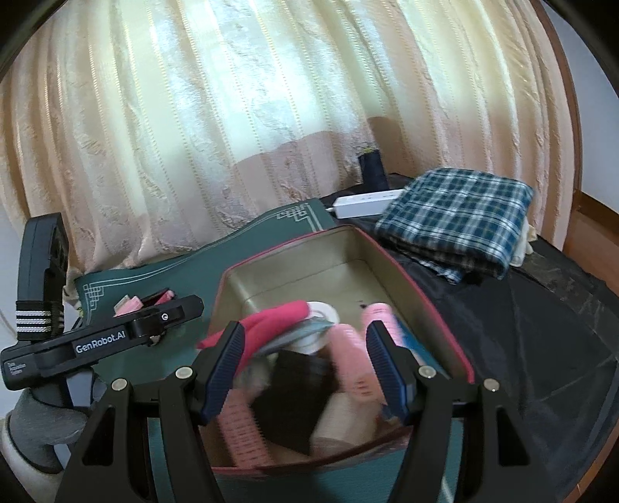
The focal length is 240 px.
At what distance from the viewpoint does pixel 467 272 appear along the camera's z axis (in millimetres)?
223

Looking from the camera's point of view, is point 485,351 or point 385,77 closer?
point 485,351

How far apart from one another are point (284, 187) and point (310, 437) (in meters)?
0.528

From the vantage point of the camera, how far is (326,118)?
1.569 ft

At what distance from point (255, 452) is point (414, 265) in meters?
0.259

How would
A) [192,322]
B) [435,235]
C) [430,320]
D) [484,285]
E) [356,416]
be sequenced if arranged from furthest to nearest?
1. [192,322]
2. [435,235]
3. [484,285]
4. [430,320]
5. [356,416]

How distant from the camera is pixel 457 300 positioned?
207 millimetres

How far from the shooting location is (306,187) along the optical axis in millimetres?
572

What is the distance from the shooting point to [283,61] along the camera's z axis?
0.389 m

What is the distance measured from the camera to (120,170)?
41.6 centimetres

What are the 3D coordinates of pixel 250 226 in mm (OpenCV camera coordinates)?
(-130, -90, 555)

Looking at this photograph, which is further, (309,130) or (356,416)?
(309,130)

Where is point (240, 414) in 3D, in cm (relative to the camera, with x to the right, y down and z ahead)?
(-4.8, 11.1, 14.5)

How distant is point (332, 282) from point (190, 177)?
38.2 cm

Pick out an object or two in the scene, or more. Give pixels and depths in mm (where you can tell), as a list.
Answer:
- band (267, 325)
- white power strip (368, 203): 420 mm
- folded plaid cloth (457, 217): 231 mm

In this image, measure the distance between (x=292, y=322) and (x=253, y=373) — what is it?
56 millimetres

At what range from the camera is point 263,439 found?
0.453 ft

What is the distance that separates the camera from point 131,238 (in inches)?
20.11
